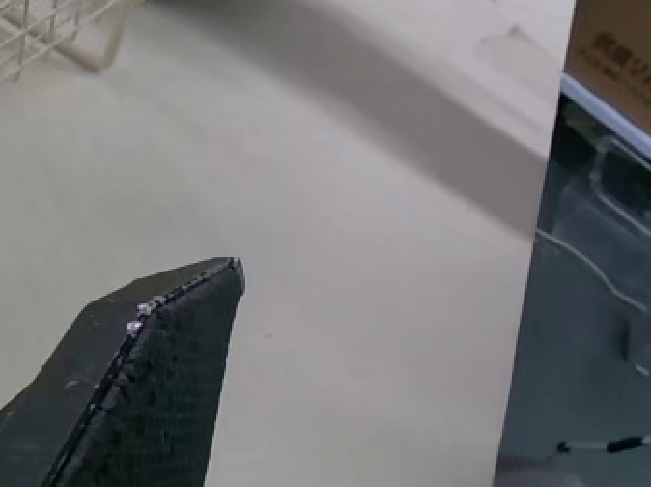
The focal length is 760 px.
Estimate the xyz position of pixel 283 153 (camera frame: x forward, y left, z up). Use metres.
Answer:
(0.297, 0.015, 0.035)

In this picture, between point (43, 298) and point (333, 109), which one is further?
point (333, 109)

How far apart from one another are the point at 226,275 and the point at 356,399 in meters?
0.151

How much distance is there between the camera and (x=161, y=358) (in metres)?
0.079

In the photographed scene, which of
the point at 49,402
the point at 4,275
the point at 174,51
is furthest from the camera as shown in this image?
the point at 174,51

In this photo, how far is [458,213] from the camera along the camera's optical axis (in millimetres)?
322

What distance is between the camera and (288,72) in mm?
330

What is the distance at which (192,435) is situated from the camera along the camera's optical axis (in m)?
0.088

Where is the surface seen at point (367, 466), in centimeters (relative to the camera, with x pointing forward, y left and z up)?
(22.8, -1.3, -6.6)

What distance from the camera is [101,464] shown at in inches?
2.68

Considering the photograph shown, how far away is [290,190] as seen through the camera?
0.287 m

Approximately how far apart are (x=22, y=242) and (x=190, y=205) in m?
0.054

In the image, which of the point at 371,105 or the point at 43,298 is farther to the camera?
the point at 371,105

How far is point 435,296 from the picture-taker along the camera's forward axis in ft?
0.936

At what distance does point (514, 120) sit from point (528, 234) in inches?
3.29

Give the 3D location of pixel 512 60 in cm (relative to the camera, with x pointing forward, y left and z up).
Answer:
(43.0, -10.9, 10.6)

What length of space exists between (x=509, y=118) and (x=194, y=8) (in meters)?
0.165

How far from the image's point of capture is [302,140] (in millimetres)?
307

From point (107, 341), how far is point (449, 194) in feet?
0.865

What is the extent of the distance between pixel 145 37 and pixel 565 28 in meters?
0.301

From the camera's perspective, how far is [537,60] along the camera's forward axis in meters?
0.443

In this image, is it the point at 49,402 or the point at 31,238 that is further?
the point at 31,238

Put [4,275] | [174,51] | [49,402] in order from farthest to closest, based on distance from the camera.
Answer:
[174,51] → [4,275] → [49,402]
